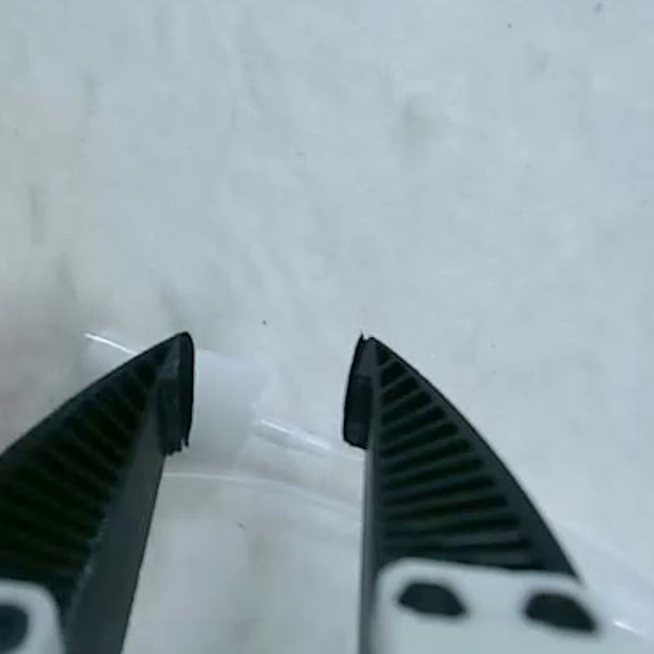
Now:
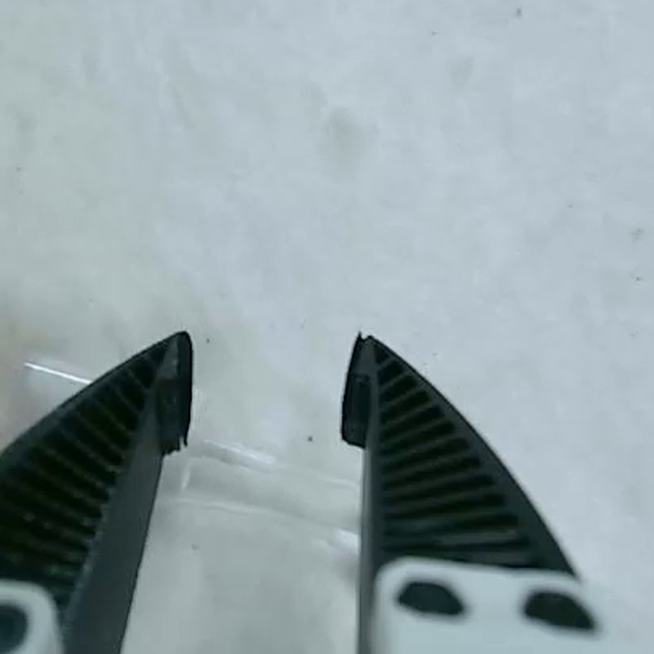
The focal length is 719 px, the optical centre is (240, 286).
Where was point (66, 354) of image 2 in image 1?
[118, 324]
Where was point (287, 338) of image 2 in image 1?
[345, 322]
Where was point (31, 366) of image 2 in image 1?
[82, 334]
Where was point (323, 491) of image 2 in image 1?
hidden
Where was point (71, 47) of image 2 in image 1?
[141, 13]
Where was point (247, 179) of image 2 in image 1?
[313, 159]
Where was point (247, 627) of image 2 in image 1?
[289, 608]
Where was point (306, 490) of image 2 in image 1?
[356, 476]
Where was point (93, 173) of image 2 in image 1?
[157, 144]
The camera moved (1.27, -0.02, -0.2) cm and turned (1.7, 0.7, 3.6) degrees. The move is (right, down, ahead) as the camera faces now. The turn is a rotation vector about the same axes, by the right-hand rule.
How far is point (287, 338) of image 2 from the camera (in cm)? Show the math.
Same point in image 1: (345, 322)
Lens distortion: small
With the camera's turn undone = (345, 322) rotated by (-1.7, -0.7, -3.6) degrees = (339, 337)
Parallax in x = 339 - 287 = 52 px
Pixels from centre = 339 - 240 = 99 px
Depth = (focal length × move right - pixels from centre × move ahead) / parallax = (719 × 1.27 - 99 × (-0.2)) / 52 = (913.13 - (-19.8)) / 52 = 932.93 / 52 = 17.9 cm
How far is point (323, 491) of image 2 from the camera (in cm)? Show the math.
Same point in image 1: hidden, so can't triangulate
Estimated depth ≈ 17.3 cm
